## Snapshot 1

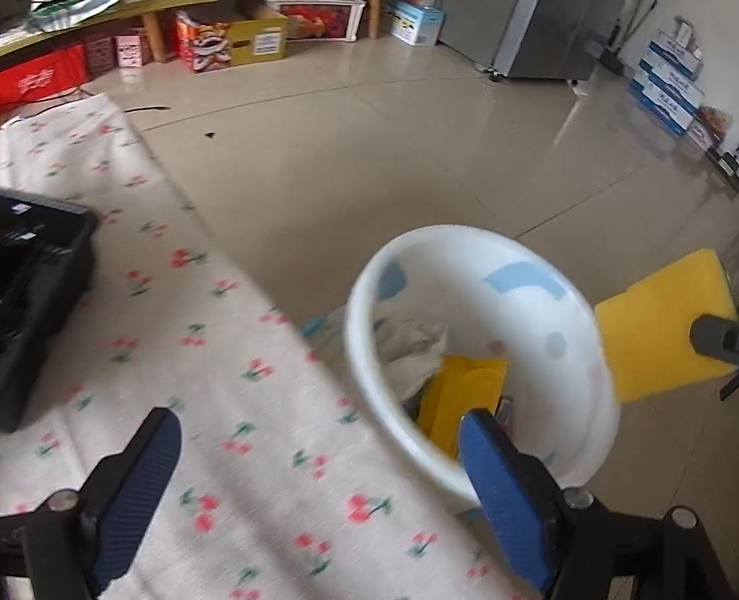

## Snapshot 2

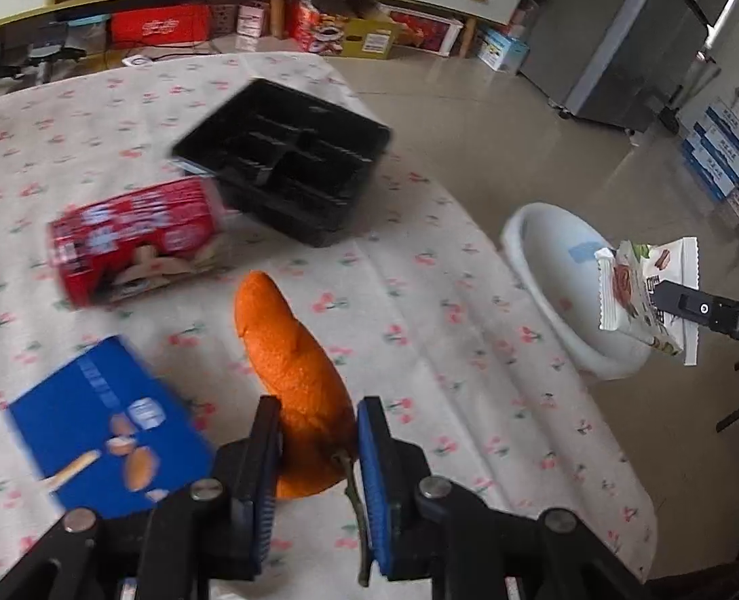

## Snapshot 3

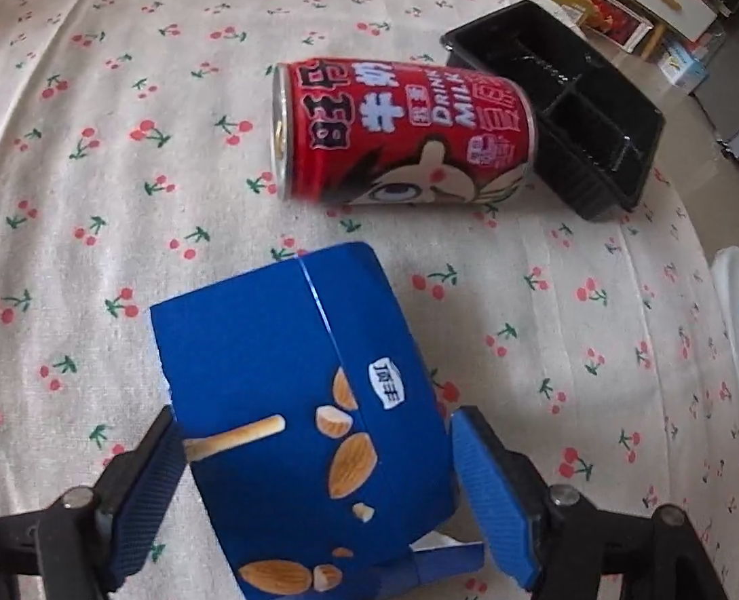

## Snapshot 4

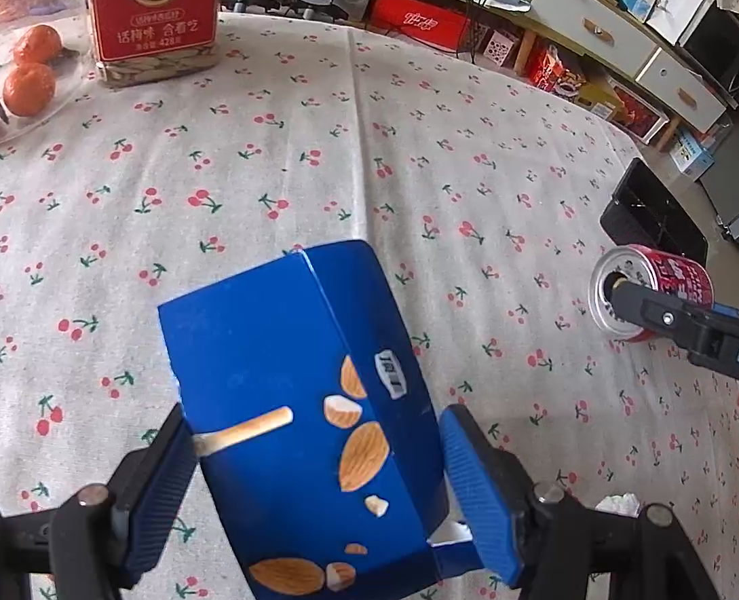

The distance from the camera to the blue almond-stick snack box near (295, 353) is 106 mm.
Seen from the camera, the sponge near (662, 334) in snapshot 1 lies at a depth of 163 mm.
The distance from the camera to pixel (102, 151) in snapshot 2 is 239 mm.
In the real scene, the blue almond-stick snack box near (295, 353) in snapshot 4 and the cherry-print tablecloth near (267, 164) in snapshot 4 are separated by 149 mm, point to point.
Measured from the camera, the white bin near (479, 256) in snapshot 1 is 301 mm away.
